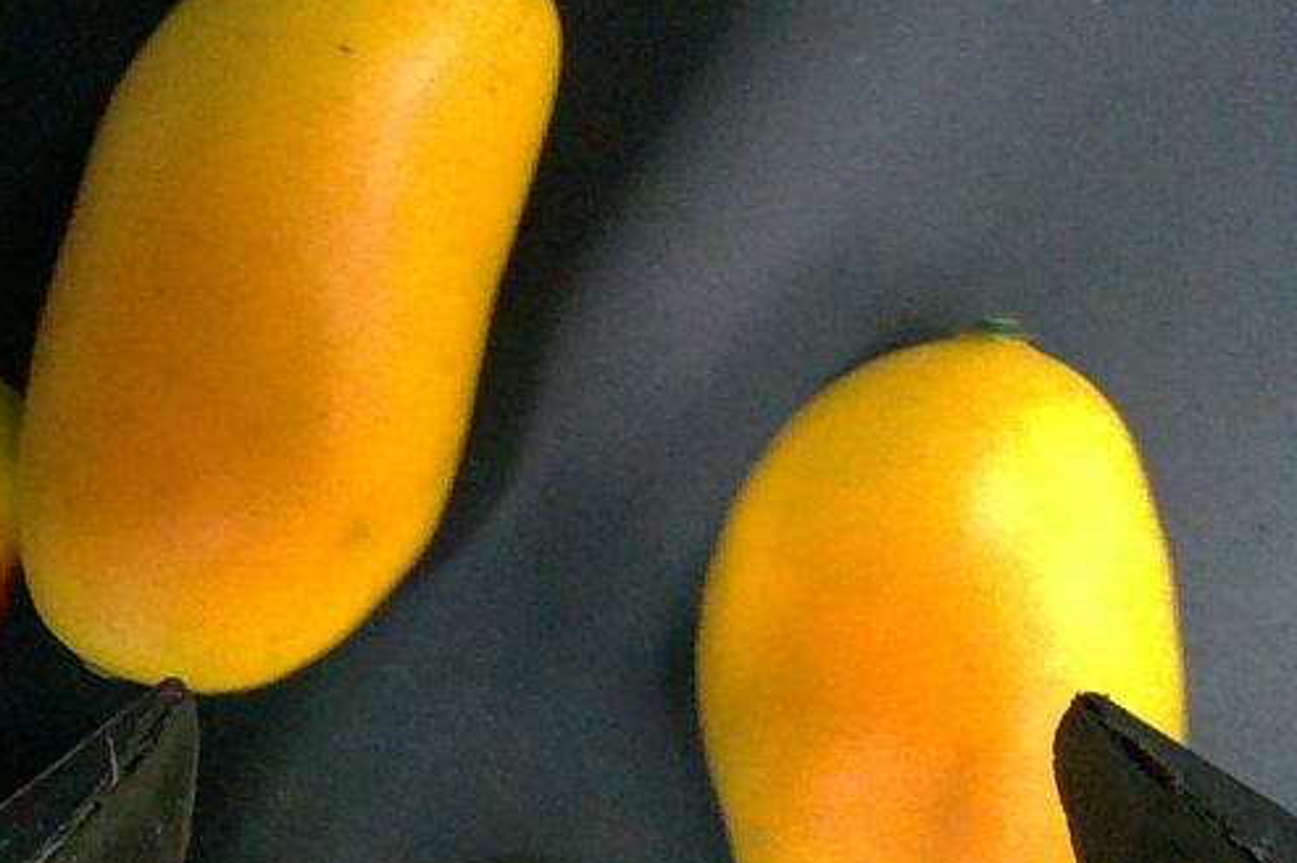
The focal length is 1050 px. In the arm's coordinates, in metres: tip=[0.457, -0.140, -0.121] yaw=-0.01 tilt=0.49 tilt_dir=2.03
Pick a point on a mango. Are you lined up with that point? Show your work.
Mango: at (940, 564)
Spot straight below the gripper: (693, 589)
Error right in the image ≈ 0.032 m
Error up in the image ≈ 0.012 m
Image right, in the arm's axes = (cos(yaw), sin(yaw)) = (cos(-0.01), sin(-0.01)) = (1.000, -0.010)
Image up, in the arm's axes = (-sin(yaw), cos(yaw)) = (0.010, 1.000)
Move = error right * image right + error up * image up = 0.032 * (1.000, -0.010) + 0.012 * (0.010, 1.000) = (0.032, 0.012) m
Target = tip + move = (0.457, -0.140) + (0.032, 0.012) = (0.489, -0.128) m
Distance to move = sqrt(0.032^2 + 0.012^2) = 0.034 m
Lined up (within 0.02 m)? 0.034 >= 0.02, so no
